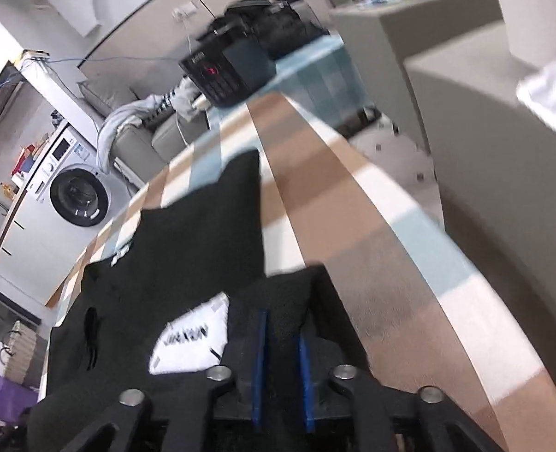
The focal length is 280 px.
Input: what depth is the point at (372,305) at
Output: 0.156 meters
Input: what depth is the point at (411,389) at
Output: 0.113 meters
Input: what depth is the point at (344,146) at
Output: 0.270 meters
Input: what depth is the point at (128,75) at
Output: 2.049 meters
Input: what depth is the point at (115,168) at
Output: 1.814 meters
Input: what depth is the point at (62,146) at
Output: 1.588 meters
